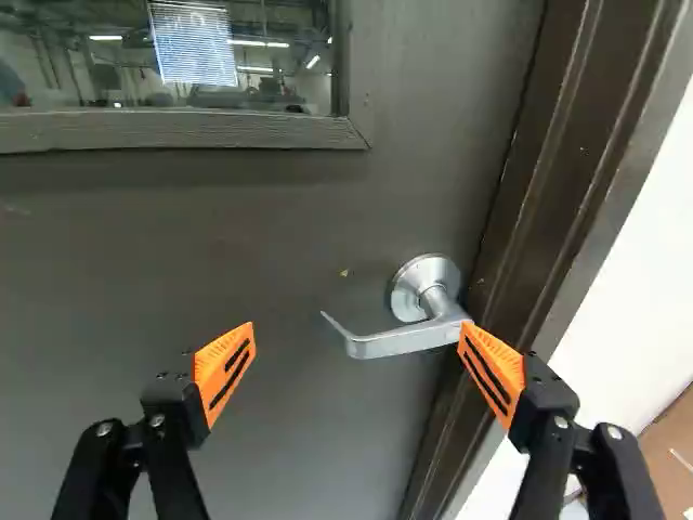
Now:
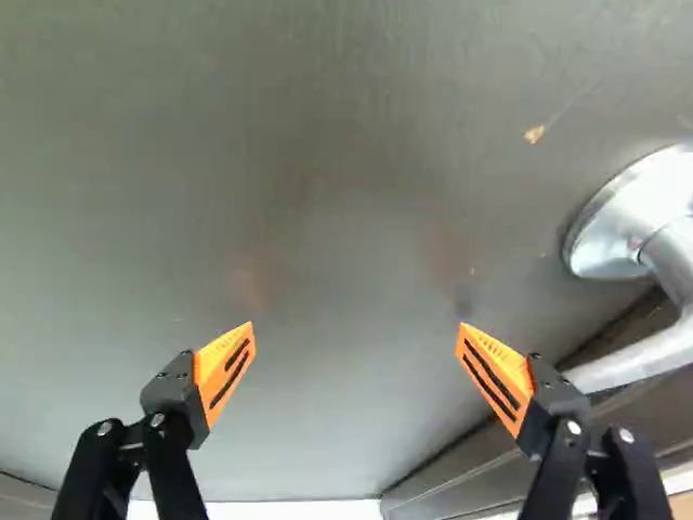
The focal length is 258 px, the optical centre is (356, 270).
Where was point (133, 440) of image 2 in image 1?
on the gripper
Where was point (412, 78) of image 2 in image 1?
[284, 266]
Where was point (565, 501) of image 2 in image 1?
on the gripper
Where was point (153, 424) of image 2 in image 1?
on the gripper
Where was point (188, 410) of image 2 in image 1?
on the gripper
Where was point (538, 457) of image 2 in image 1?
on the gripper
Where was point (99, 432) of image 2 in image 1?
on the gripper
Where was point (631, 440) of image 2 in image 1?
on the gripper
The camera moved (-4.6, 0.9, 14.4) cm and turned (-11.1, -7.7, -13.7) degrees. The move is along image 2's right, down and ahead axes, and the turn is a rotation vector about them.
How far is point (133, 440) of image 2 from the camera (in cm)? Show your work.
Match in image 1: it moves with the camera, so can't triangulate
Estimated depth ≈ 10.0 cm
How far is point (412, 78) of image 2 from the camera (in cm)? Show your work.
Match in image 1: (284, 266)
Lens distortion: small
Without the rotation = (284, 266) rotated by (11.1, 7.7, 13.7) degrees = (328, 203)
Disparity in y = 203 - 78 = 125 px
Pixels from centre = 203 - 270 = -67 px
Depth = (focal length · move down - pixels from centre · move ahead) / disparity = (258 · 0.9 - (-67) · 14.4) / 125 = (232.2 - (-964.8)) / 125 = 1197 / 125 = 9.6 cm
